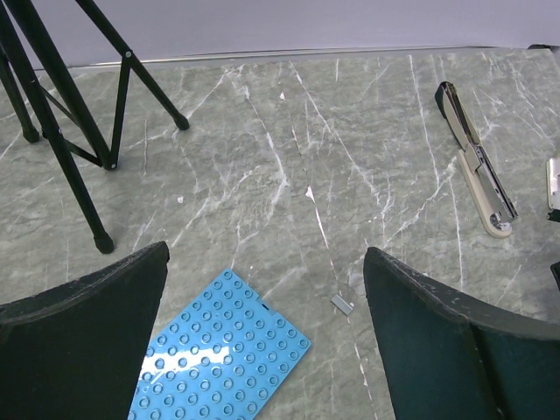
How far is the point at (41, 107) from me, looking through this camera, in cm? Somewhere near 29 centimetres.
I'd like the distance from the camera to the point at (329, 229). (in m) That's 0.46 metres.
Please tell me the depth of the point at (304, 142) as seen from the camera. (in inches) The depth is 21 inches.
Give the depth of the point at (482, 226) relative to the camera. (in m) The depth is 0.48 metres.
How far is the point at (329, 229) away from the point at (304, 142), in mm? Close to 152 millimetres.
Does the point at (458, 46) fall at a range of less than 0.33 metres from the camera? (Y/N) N.
